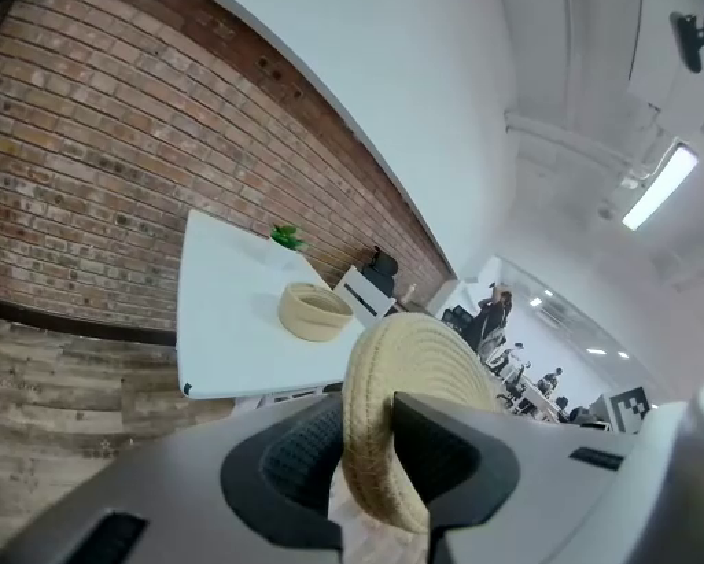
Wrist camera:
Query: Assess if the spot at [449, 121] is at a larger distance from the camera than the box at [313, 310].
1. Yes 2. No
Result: 1.
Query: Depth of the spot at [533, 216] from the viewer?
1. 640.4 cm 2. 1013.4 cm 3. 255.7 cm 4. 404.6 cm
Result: 3.
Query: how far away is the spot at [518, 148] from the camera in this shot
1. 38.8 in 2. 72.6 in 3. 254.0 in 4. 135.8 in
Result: 2.
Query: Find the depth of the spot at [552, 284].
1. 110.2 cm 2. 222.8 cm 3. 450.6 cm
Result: 2.
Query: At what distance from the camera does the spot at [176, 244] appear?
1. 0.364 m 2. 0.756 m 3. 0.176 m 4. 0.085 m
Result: 2.
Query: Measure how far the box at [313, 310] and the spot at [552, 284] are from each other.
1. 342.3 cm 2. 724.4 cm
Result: 1.
